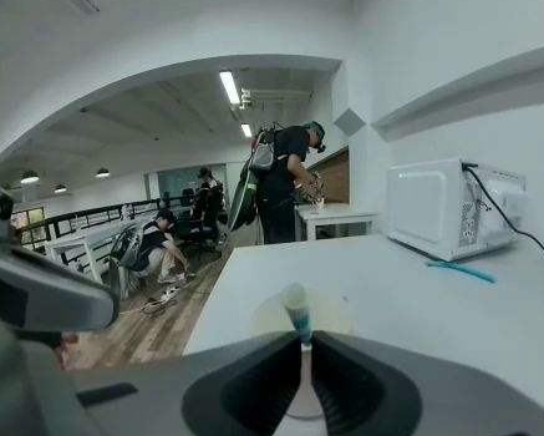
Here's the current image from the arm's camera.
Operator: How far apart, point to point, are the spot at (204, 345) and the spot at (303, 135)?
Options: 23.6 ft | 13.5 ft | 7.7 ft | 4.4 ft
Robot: 4.4 ft
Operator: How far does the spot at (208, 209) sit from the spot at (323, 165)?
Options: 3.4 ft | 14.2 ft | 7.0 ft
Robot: 7.0 ft
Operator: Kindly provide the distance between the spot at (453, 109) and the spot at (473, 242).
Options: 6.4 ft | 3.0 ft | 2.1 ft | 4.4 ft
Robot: 3.0 ft
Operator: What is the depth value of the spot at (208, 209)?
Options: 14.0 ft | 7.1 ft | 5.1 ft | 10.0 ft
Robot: 10.0 ft
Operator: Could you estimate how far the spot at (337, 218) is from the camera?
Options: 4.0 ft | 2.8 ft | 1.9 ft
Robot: 4.0 ft
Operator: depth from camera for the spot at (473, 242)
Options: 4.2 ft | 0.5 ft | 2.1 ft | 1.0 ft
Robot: 1.0 ft
